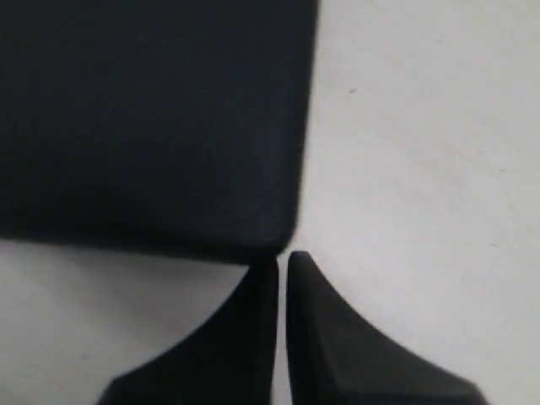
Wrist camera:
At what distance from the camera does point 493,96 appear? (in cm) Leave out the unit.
17.3
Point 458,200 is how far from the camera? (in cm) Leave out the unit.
16.7
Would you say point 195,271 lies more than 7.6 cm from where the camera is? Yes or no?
yes
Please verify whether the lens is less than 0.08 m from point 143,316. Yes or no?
no
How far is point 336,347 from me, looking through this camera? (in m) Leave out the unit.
0.068
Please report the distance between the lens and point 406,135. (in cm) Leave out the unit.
16.3
